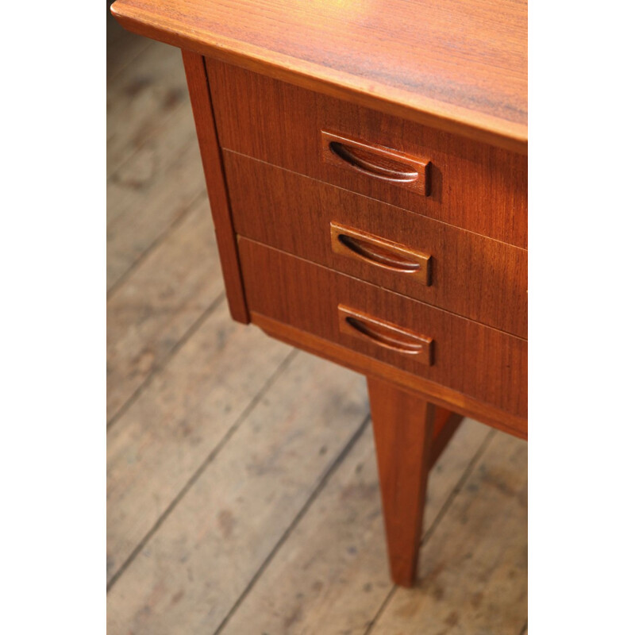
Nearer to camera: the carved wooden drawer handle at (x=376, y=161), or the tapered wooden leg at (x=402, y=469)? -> carved wooden drawer handle
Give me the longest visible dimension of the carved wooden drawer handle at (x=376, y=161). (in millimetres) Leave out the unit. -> 106
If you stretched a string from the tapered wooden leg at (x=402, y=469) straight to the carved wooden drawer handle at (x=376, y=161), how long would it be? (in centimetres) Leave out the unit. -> 48.7
